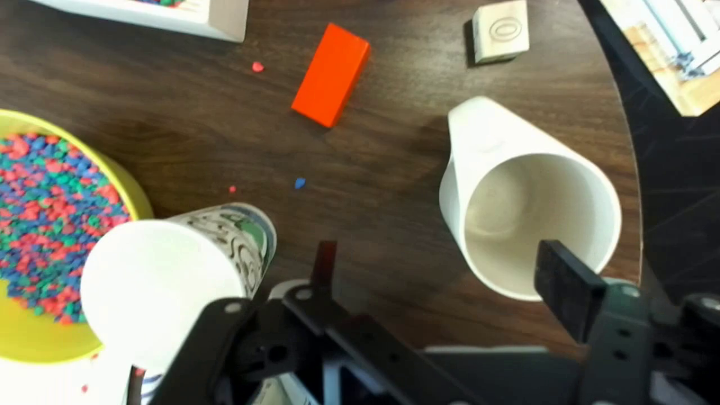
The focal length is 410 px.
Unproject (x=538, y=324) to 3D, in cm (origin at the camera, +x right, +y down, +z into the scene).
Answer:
(13.7, 9.3, 32.4)

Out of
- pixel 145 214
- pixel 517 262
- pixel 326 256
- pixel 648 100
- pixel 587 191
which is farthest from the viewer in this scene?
pixel 648 100

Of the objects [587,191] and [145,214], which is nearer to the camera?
[587,191]

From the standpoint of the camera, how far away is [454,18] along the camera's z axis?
281mm

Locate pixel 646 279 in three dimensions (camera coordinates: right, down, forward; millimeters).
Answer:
(714, 188, 1041)

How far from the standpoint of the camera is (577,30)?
27.8 centimetres

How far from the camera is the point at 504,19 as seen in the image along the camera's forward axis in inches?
9.98

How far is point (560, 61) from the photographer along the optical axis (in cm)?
28.2

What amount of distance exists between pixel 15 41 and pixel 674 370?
0.427 meters

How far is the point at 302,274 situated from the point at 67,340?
0.177 m

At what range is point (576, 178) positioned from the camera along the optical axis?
0.763ft

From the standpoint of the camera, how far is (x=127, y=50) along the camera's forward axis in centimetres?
30.0

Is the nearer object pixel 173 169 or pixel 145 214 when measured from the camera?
pixel 145 214

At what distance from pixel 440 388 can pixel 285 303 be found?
2.11 inches

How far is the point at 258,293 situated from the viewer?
0.335 meters

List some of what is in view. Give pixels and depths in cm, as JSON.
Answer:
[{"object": "mug cup", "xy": [522, 196], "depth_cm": 30.1}, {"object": "red block", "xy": [332, 72], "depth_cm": 26.4}]

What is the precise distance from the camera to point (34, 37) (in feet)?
0.996

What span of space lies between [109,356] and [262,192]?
200 mm
